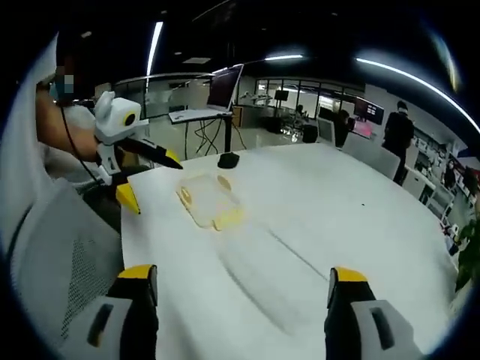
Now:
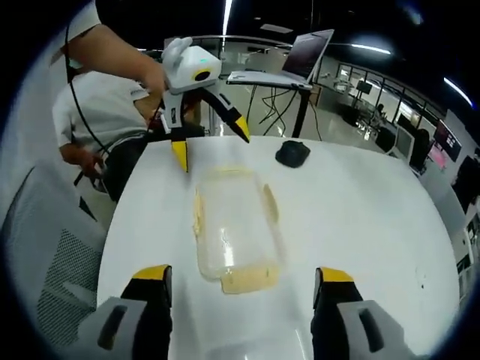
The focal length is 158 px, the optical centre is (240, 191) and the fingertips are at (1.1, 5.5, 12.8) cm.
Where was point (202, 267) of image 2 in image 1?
[198, 222]
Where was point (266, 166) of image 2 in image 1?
[213, 170]
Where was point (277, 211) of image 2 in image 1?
[229, 186]
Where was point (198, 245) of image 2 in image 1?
[190, 213]
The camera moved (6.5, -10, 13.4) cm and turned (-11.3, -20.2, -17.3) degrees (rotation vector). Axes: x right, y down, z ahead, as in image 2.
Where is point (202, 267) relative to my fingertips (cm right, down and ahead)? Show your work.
In image 1: (198, 222)
Lens distortion: too large to triangulate
Depth by eye ≈ 17.1 cm
Right of the camera ≈ -4.6 cm
Down from the camera ≈ 9.2 cm
From the fingertips = (right, down, depth) − fingertips = (-4.6, 9.2, 17.1) − (1.1, 5.5, 12.8) = (-5.7, 3.7, 4.3) cm
Between the fingers? no
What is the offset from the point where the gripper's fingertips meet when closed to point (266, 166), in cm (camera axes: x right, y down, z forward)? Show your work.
In image 1: (213, 170)
Lens distortion: small
Corrected for the turn = (213, 170) rotated by (11.3, 20.2, 17.3) degrees = (282, 138)
Disparity in y = 138 − 166 = -28 px
Pixels from centre = 138 − 191 = -53 px
Depth = (focal length × move down − pixels from centre × move ahead) ÷ disparity = (158 × (-10) − (-53) × 13.4) ÷ (-28) = (-1580 − (-710.2)) ÷ (-28) = -869.8 ÷ (-28) = 31.1 cm
Right of the camera = (x − centre x) × depth ÷ focal length = (266 − 240) × 31.1 ÷ 158 = 5.1 cm
Down from the camera = (y − centre y) × depth ÷ focal length = (166 − 191) × 31.1 ÷ 158 = -4.9 cm
From the fingertips = (right, down, depth) − fingertips = (5.1, -4.9, 31.1) − (1.1, 5.5, 12.8) = (4.0, -10.4, 18.3) cm
Between the fingers? no
